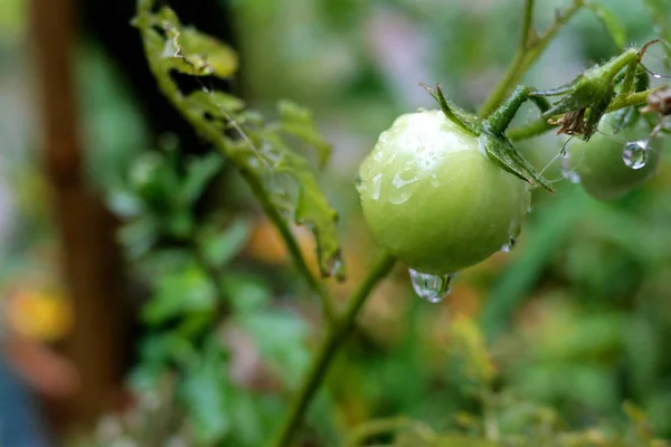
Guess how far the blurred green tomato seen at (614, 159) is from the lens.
~20.3 cm
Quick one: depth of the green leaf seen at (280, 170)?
~21.5 cm
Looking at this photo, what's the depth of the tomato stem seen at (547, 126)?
~19.6 cm
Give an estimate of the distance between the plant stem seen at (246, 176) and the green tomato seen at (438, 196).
~5.6 cm
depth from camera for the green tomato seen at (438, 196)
~18.5 cm
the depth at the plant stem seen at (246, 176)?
~22.8 cm
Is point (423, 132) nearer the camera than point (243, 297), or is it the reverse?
point (423, 132)
